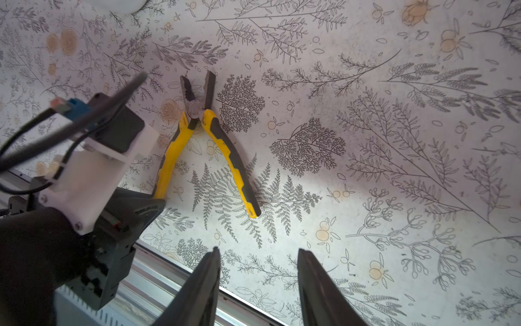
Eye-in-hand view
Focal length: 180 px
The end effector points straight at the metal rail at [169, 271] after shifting 0.120 m to the left and 0.149 m down.
